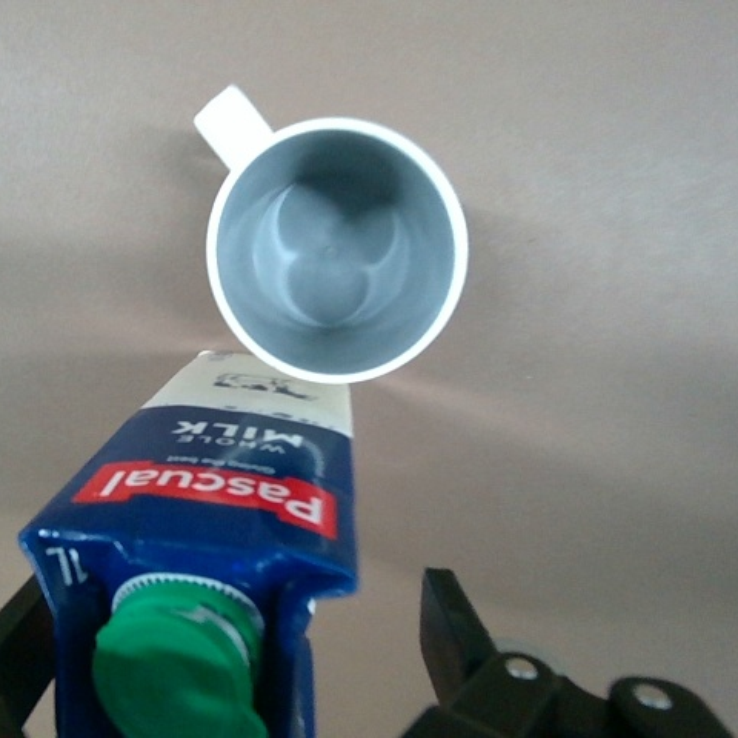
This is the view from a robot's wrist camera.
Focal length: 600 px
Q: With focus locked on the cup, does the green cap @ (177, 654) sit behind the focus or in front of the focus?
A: in front of the focus
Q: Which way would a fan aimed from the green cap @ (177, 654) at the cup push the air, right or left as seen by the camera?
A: right
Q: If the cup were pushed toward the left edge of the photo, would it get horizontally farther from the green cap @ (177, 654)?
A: no
